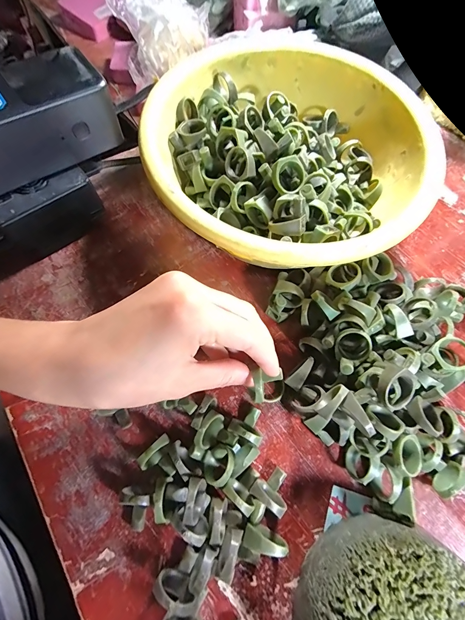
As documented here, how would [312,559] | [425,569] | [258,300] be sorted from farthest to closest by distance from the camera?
[258,300], [312,559], [425,569]

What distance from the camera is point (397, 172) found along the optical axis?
258 mm

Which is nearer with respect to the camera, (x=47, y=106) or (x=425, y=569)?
(x=425, y=569)

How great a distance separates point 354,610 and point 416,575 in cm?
3.6

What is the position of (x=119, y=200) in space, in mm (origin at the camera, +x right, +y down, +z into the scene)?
(-110, -107, 283)

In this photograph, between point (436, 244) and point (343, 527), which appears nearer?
point (343, 527)

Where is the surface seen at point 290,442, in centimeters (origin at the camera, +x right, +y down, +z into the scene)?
(4.2, 9.6, 21.1)

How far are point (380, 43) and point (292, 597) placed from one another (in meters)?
0.497

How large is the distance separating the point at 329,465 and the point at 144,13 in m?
0.449

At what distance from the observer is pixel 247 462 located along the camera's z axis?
0.597ft

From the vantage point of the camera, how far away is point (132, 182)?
29.2 centimetres

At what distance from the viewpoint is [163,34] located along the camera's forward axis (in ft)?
1.003

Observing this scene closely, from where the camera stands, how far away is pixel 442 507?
20.1 centimetres

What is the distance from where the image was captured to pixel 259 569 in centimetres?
18.3

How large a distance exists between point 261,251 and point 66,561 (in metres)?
0.225

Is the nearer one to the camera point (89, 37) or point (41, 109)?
point (41, 109)

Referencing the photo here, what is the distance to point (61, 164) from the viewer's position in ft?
0.738

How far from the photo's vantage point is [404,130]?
24.9cm

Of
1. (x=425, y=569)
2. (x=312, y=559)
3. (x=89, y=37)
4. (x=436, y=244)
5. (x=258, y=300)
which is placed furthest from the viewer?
(x=89, y=37)

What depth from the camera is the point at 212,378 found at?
163 mm

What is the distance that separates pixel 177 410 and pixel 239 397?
0.046 meters

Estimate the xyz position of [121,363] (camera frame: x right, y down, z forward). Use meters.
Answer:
(-0.051, 0.025, 0.134)

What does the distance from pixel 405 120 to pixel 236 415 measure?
0.280 m
